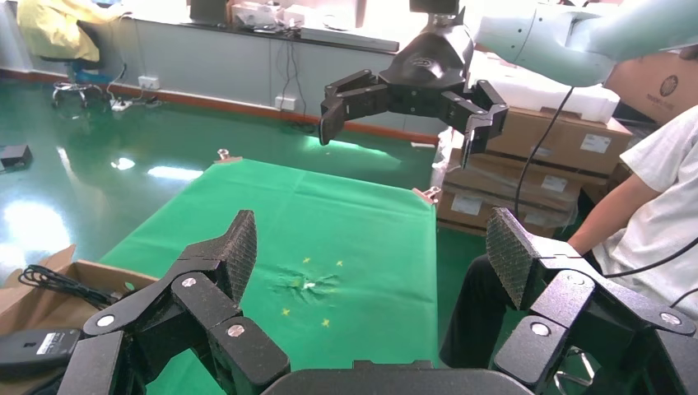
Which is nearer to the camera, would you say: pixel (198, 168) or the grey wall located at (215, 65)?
Pixel (198, 168).
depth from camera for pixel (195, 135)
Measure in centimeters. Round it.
~300 cm.
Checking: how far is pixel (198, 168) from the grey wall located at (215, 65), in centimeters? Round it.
~123 cm.
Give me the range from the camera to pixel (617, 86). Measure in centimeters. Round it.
~223 cm.
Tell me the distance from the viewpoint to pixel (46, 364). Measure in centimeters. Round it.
~45 cm.
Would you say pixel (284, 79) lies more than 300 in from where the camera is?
No.
